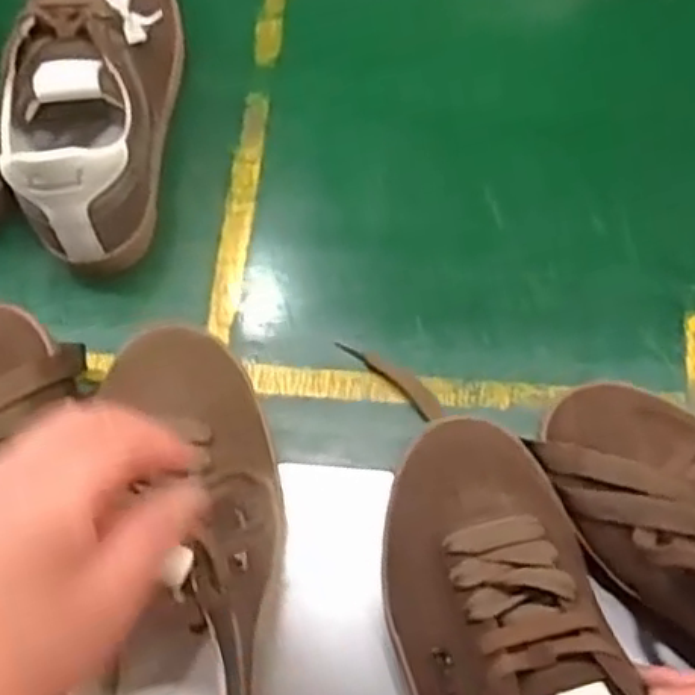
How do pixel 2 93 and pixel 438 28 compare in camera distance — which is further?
pixel 438 28

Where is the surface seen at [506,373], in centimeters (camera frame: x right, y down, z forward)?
(9.8, 1.7, 54.8)

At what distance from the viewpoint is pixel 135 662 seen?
426 mm

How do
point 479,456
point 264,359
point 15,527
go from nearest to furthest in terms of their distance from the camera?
point 15,527, point 479,456, point 264,359

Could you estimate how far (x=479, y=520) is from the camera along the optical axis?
0.418m

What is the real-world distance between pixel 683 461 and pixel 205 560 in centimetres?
23.2

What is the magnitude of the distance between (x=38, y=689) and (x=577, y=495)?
270 millimetres

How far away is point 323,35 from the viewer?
130.3 centimetres

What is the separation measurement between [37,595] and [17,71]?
39.9cm

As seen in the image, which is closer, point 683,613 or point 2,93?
point 683,613

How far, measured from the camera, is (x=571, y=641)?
0.371 m

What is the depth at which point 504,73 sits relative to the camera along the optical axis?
1.267m

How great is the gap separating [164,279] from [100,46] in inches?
5.49

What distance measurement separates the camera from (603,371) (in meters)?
0.549

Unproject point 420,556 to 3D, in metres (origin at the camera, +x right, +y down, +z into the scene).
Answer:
(0.034, 0.098, 0.411)

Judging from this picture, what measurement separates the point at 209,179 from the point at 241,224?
0.159 feet

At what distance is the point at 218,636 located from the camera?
0.378 meters

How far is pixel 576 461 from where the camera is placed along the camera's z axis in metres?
0.439

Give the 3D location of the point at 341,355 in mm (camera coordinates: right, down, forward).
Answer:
(-3, 6, 555)

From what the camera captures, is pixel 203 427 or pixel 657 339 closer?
pixel 203 427

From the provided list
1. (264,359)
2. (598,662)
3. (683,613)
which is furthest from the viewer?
(264,359)

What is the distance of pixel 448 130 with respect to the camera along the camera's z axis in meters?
1.342

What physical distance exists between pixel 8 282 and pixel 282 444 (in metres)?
0.212
